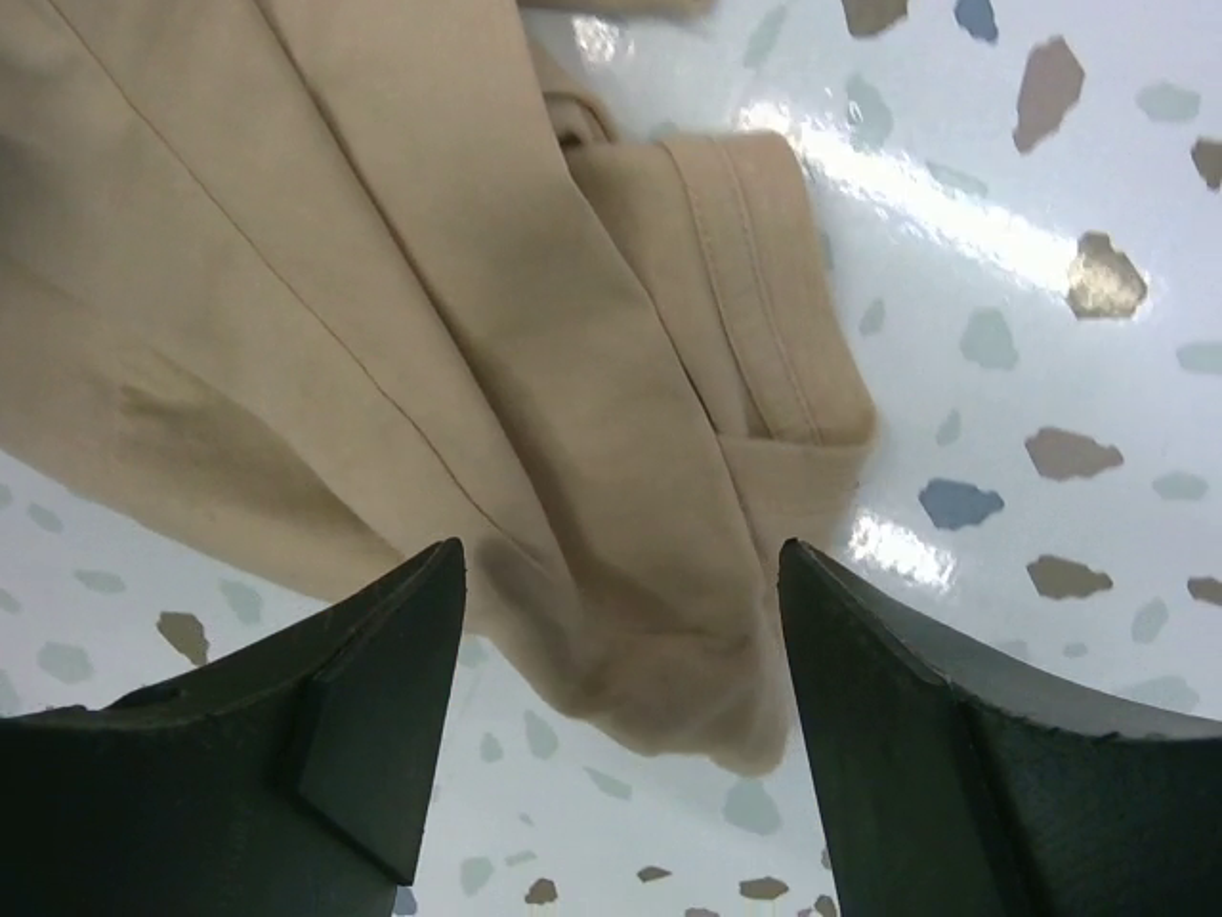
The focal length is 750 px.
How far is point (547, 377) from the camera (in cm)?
16.1
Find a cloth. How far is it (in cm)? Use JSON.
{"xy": [354, 297], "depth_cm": 15.4}
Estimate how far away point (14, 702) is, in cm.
24.3
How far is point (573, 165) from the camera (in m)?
0.15
